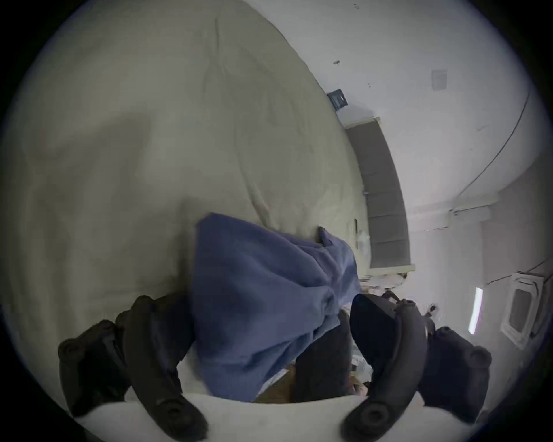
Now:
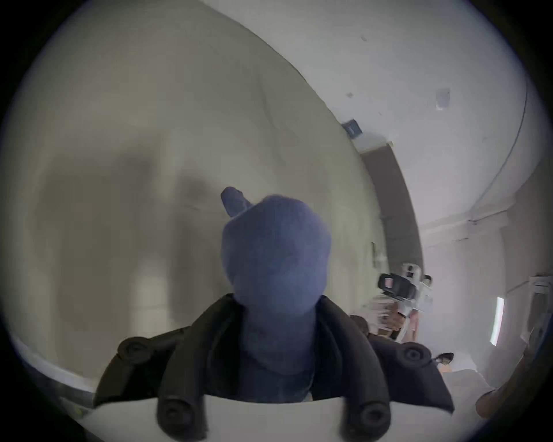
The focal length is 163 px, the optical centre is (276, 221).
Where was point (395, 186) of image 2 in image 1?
[381, 162]
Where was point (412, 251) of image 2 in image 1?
[396, 232]
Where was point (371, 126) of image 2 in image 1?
[358, 99]
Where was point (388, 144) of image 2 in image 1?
[375, 120]
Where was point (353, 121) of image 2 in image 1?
[339, 91]
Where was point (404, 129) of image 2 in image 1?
[394, 107]
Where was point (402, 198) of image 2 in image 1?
[388, 176]
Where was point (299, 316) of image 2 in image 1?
moved
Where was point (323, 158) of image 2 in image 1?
[292, 94]
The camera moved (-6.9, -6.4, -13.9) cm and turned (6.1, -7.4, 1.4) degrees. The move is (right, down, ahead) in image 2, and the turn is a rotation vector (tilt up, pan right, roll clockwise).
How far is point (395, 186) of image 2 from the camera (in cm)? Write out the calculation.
Match in image 1: (381, 162)
Lens distortion: too large to triangulate
Depth by eye ≈ 103.0 cm
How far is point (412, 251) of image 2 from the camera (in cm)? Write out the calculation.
Match in image 1: (396, 232)
Lens distortion: too large to triangulate
Depth by eye ≈ 86.1 cm
